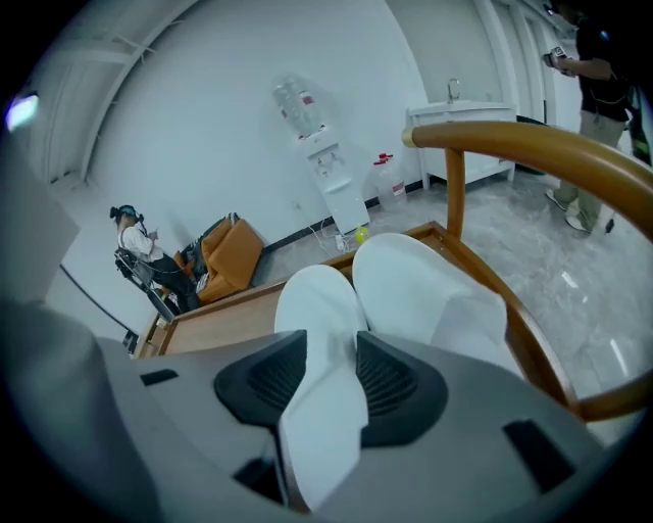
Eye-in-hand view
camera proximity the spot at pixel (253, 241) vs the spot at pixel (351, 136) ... the spot at pixel (351, 136)
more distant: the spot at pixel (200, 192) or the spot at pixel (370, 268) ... the spot at pixel (200, 192)
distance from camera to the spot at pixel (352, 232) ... 1.41 meters
